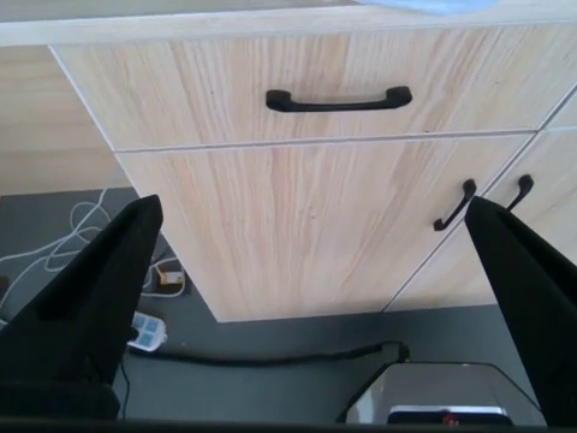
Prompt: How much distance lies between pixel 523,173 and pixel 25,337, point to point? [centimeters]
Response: ~53.8 centimeters

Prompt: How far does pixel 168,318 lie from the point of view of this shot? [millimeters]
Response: ~1056 millimeters

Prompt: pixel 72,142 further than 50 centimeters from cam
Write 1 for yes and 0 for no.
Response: 1

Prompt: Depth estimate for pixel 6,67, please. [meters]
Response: ~0.833 meters

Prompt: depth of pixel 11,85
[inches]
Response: ~34.2 inches

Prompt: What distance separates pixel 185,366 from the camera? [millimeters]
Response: ~1008 millimeters

